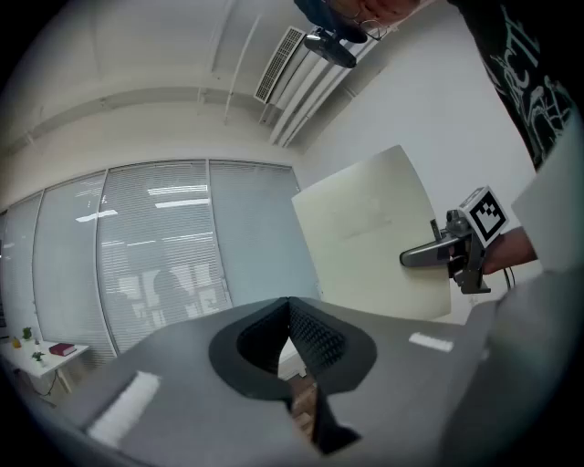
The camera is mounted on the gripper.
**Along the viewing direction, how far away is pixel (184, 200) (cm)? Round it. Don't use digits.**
one hundred three centimetres

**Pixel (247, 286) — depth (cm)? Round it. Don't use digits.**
one hundred nine centimetres

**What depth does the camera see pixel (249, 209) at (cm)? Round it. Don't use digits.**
one hundred thirty-six centimetres

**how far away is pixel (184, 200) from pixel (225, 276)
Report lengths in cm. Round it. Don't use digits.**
seventy-seven centimetres

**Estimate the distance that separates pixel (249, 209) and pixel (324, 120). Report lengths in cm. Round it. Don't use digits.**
one hundred eighty-two centimetres

